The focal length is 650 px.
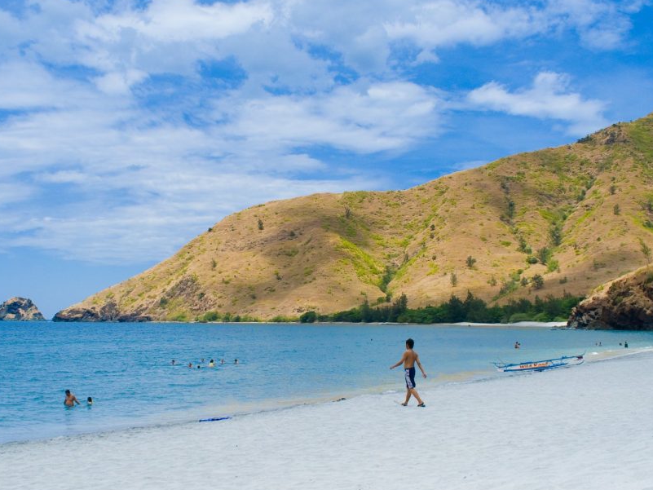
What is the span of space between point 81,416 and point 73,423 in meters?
2.10

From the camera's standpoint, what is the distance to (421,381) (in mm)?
33715

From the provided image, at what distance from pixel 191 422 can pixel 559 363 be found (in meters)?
25.0

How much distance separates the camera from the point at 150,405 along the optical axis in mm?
29260

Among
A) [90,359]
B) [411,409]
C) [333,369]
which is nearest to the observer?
[411,409]

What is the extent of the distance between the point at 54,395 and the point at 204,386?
26.7ft

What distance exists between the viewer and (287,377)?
135ft

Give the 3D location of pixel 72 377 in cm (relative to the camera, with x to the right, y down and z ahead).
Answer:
(-1802, 938, 4558)

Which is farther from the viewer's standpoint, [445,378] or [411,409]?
[445,378]

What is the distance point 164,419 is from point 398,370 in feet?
70.4

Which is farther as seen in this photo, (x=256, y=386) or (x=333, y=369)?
(x=333, y=369)

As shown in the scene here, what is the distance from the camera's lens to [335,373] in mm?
41817

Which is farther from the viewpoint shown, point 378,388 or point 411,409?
point 378,388

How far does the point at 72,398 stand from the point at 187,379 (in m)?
13.3

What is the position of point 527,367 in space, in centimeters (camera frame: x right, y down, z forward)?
(1117, 681, 3685)

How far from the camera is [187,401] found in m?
30.2

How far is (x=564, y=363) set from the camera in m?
39.3

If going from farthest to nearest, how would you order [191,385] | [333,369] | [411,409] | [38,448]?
1. [333,369]
2. [191,385]
3. [411,409]
4. [38,448]

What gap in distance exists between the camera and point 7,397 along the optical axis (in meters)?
33.8

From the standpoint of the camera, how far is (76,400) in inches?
1168

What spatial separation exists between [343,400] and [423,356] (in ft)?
102

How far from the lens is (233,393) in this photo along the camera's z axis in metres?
33.2

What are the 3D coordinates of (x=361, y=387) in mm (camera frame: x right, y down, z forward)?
(1740, 7174, 32920)
